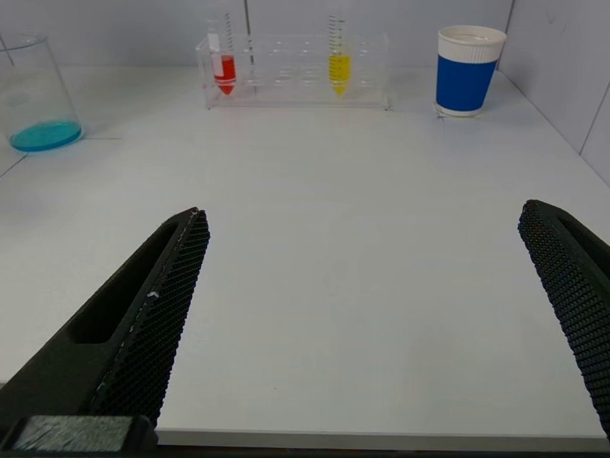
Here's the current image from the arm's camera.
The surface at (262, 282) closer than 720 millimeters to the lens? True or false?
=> true
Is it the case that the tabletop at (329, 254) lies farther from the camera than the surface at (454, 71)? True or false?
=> false
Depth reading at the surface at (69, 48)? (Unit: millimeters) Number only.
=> 698
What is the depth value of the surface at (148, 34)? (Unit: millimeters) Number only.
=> 672
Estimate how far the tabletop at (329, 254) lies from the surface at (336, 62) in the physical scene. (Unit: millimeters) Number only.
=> 293
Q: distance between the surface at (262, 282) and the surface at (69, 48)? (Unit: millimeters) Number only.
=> 628
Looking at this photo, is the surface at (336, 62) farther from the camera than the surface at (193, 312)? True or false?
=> true
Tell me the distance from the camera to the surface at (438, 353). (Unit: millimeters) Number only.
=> 243
